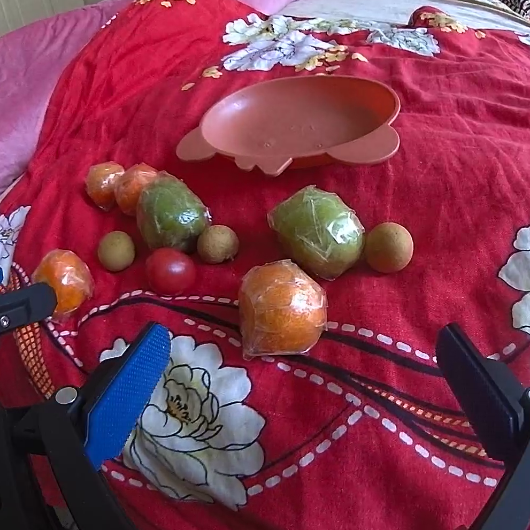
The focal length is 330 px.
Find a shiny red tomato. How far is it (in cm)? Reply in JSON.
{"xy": [169, 270], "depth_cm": 16.7}
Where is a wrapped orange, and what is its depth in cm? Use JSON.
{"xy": [104, 185], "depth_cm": 21.9}
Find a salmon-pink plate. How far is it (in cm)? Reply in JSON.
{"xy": [297, 126], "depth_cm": 26.3}
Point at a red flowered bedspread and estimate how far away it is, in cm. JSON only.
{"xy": [494, 182], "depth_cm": 17.5}
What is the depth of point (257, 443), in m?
0.11
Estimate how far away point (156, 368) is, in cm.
10.0
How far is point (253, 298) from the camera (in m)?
0.13
